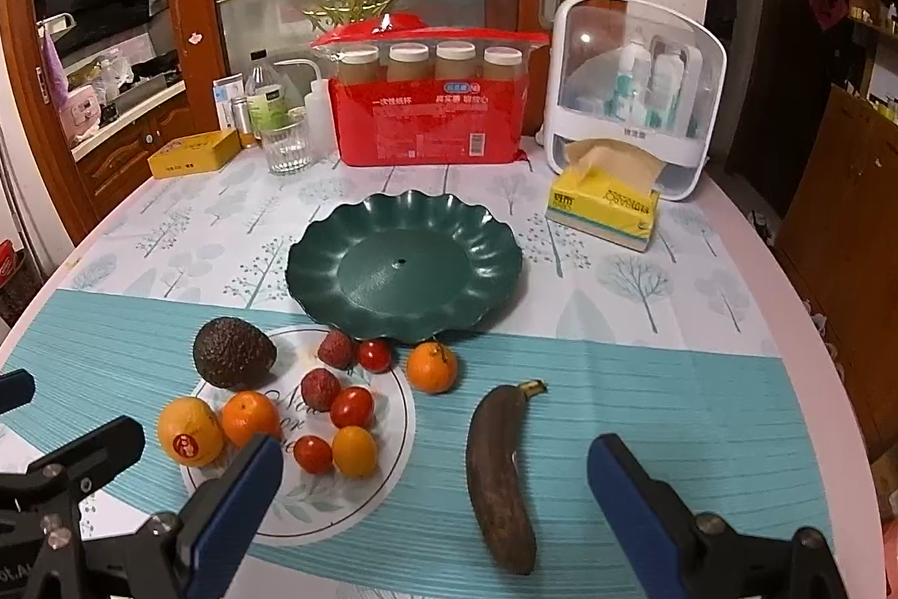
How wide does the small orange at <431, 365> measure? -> Roughly 40 millimeters.
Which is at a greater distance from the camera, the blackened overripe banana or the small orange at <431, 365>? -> It would be the small orange.
